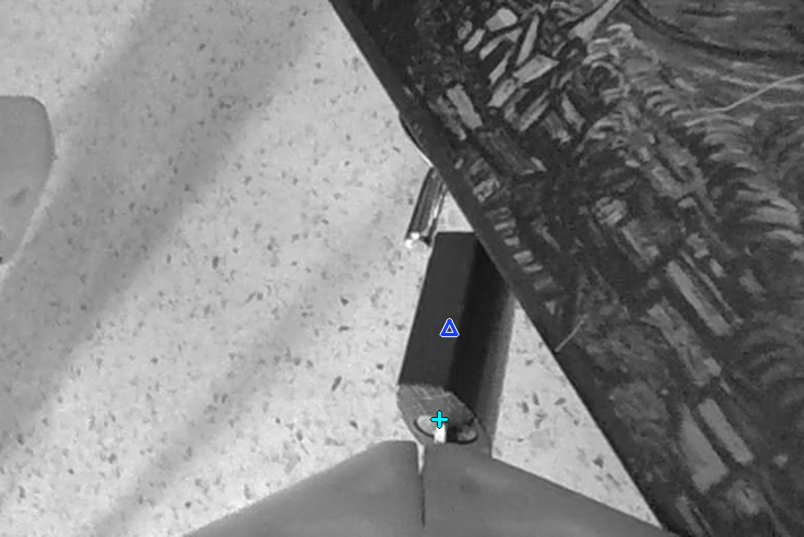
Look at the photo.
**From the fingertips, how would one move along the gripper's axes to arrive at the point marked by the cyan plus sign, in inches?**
right: 0.1 in, then up: 0.1 in, then forward: 0.4 in

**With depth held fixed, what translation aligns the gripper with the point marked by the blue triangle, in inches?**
right: 0.1 in, then up: 0.5 in

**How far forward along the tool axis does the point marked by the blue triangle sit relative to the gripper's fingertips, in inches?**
roughly 0.6 in

